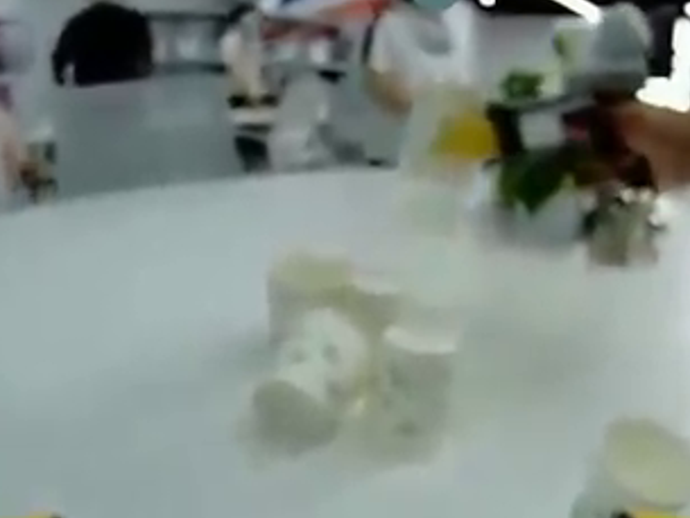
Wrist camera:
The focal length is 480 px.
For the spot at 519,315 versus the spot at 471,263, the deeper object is the spot at 471,263.
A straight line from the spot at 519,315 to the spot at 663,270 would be 0.47 m long.
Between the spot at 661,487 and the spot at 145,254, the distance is 0.64 m.
